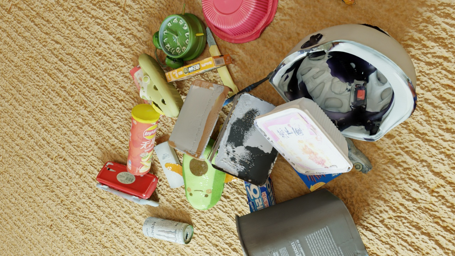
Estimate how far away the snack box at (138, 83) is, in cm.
90.0
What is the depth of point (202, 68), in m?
0.774
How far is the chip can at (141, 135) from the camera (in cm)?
88.9
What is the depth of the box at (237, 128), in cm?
73.0
